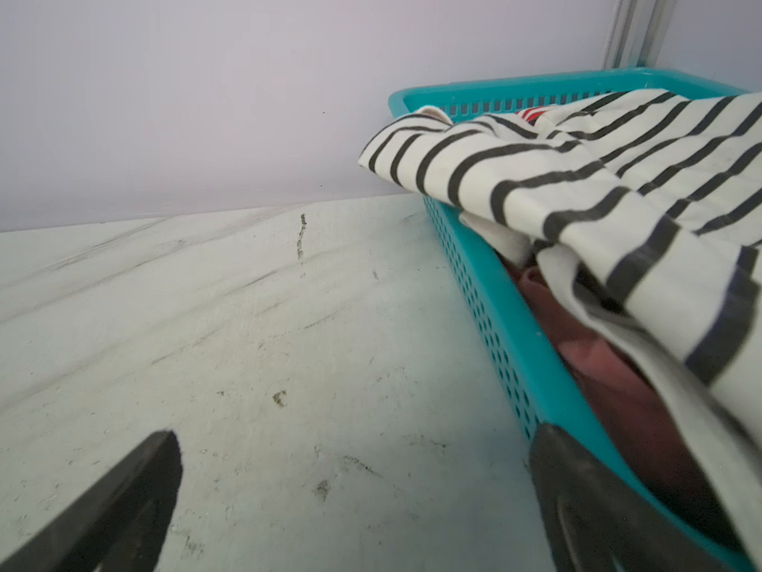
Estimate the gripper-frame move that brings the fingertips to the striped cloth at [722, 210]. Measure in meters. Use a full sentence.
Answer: Along the gripper's own axes, the striped cloth is offset from the fingertips by 0.198 m to the right, 0.007 m up and 0.120 m forward.
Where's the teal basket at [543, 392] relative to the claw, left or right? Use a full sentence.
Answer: To reach the teal basket, the hand has to go right.
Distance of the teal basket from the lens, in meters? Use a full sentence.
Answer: From the lens, the teal basket is about 0.111 m away.
